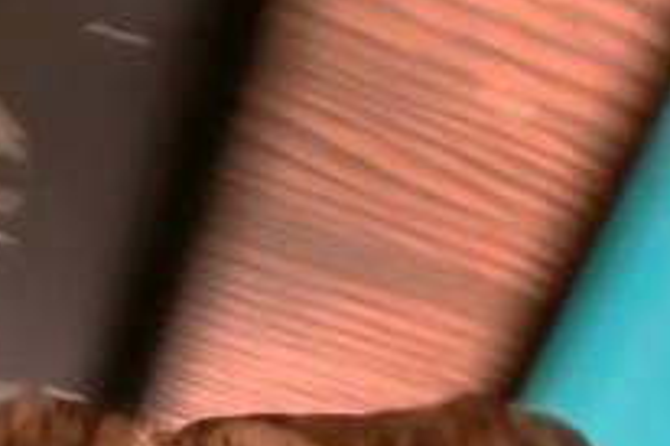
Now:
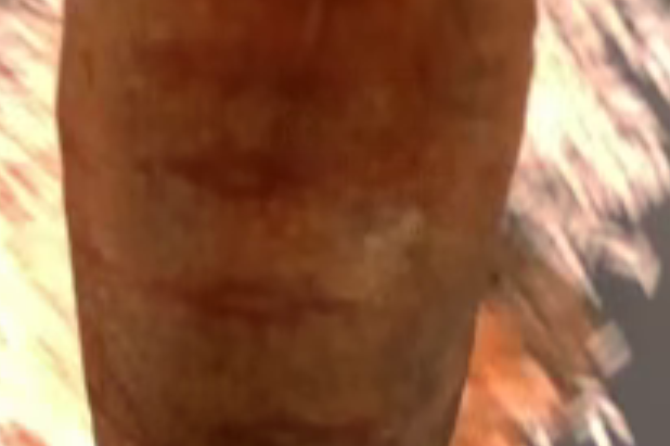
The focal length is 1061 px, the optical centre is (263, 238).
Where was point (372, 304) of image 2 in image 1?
moved
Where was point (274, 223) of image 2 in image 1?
moved
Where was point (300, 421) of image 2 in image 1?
moved
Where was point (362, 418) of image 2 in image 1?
moved
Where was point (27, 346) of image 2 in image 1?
out of view
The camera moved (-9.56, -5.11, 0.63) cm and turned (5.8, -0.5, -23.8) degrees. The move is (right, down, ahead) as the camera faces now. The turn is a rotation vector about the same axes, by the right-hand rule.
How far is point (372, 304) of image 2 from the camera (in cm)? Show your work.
In image 1: it moved, so can't triangulate
Depth by eye ≈ 6.9 cm
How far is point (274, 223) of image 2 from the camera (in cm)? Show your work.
In image 1: it moved, so can't triangulate
Depth by eye ≈ 6.6 cm
